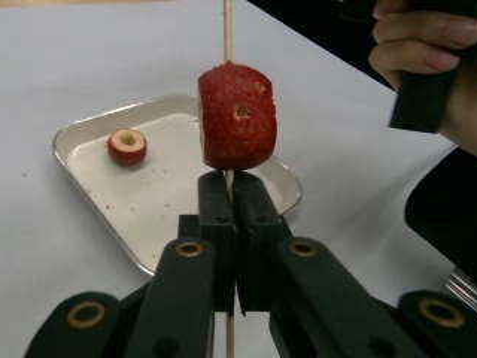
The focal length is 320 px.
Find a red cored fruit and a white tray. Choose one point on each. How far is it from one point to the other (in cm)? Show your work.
Red cored fruit: at (239, 123), depth ~ 8.8 cm
White tray: at (139, 196), depth ~ 23.2 cm
Offset across the image ~ 5.8 cm
Depth offset = 23.2 - 8.8 = 14.4 cm
Distance = sqrt(offset across the image**2 + depth offset**2) = sqrt(5.8**2 + 14.4**2) = 15.5 cm
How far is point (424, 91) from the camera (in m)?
0.17
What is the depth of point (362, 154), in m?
0.34
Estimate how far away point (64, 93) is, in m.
0.30
